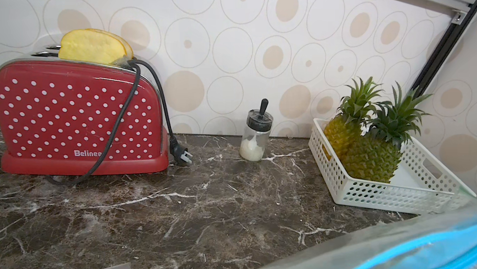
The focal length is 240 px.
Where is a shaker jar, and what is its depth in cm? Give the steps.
Pixel: (259, 119)
Edge pixels: (249, 160), (265, 99)
Size in pixels = √((265 − 249)² + (160 − 99)²) = 63 px
Actual size ≈ 14.9 cm
Depth = focal length × actual size / size in pixels = 240 × 14.9 / 63 = 56.8 cm
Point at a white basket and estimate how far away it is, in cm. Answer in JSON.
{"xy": [416, 179], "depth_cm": 69.3}
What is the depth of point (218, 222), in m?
0.440
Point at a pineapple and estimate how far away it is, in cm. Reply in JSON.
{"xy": [371, 160], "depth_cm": 52.1}
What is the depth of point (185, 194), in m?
0.475
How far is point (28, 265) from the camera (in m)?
0.319
